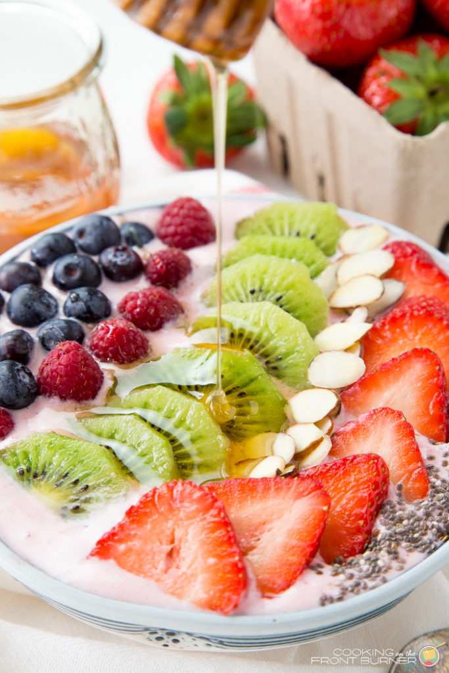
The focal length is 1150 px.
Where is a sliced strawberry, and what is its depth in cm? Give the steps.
Position in the image: (179, 545)
Edge pixels: (125, 513), (244, 585)
Apparent size = √((244 − 125)² + (585 − 513)²) = 139 px
Actual size ≈ 3.4 cm
Distance from the camera = focal length × actual size ÷ apparent size = 1150 × 3.4 ÷ 139 = 28.1 cm
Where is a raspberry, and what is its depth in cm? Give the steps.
Position in the image: (150, 307)
Edge pixels: (118, 307), (181, 307)
Apparent size = 181 − 118 = 63 px
Actual size ≈ 1.9 cm
Distance from the camera = focal length × actual size ÷ apparent size = 1150 × 1.9 ÷ 63 = 34.7 cm
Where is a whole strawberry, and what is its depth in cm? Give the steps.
Position in the image: (195, 116)
Edge pixels: (148, 110), (263, 123)
Apparent size = √((263 − 148)² + (123 − 110)²) = 116 px
Actual size ≈ 4.9 cm
Distance from the camera = focal length × actual size ÷ apparent size = 1150 × 4.9 ÷ 116 = 48.6 cm
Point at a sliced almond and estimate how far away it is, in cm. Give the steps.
Position in the image: (365, 265)
Edge pixels: (336, 273), (394, 257)
Apparent size = √((394 − 336)² + (273 − 257)²) = 60 px
Actual size ≈ 1.9 cm
Distance from the camera = focal length × actual size ÷ apparent size = 1150 × 1.9 ÷ 60 = 36.4 cm
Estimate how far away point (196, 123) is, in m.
0.48
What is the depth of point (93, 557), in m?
0.29
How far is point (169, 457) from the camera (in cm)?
30.3
